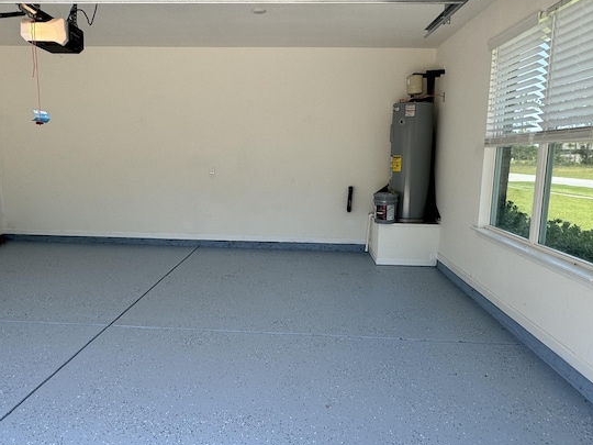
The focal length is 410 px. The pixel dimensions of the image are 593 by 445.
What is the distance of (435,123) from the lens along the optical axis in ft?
16.8

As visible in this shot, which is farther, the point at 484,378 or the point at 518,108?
the point at 518,108

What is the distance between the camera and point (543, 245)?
299 centimetres

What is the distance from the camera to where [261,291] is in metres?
3.94

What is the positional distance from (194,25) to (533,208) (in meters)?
3.76

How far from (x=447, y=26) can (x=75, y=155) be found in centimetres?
502

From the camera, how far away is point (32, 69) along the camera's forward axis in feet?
17.8

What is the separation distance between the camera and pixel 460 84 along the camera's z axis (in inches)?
172

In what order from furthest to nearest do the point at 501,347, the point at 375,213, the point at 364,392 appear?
the point at 375,213, the point at 501,347, the point at 364,392

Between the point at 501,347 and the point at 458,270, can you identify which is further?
the point at 458,270

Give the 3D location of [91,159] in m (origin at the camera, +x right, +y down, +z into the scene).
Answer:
(-2.90, -0.88, 5.62)

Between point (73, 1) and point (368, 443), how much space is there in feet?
10.5

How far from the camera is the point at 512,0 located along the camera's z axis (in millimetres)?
3309

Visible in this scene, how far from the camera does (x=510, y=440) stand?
1.94m

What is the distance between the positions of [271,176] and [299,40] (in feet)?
5.76

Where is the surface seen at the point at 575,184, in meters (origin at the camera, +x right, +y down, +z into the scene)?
(1.77, -0.24, 2.66)

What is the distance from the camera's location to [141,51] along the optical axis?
5389mm

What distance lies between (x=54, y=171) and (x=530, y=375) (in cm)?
604

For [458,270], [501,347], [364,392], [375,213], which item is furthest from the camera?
[375,213]

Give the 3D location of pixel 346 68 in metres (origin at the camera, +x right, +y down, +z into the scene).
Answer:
(0.65, -2.02, 5.36)

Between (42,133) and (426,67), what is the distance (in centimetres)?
533

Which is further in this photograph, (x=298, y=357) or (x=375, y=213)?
(x=375, y=213)

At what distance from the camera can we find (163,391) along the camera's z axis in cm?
223
